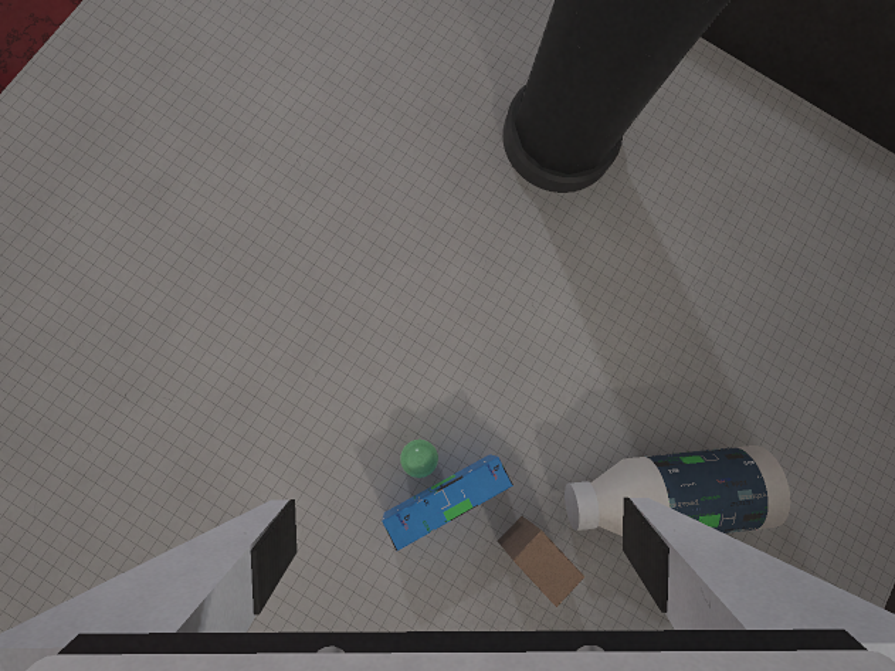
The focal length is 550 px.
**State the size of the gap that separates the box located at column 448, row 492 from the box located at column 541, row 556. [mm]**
27 mm

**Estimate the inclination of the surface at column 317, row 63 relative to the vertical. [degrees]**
90 deg

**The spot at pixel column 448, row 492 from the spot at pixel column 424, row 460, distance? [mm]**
28 mm

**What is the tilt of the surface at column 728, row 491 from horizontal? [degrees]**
6 deg

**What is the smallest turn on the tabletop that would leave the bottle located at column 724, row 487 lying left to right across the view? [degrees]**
5 deg

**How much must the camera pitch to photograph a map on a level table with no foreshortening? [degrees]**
11 deg

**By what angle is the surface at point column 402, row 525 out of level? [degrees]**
0 deg

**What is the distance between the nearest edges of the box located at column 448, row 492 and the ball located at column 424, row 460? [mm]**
9 mm

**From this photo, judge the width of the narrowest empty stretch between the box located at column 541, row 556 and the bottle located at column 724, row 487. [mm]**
17 mm

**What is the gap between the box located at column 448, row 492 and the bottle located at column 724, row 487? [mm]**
39 mm

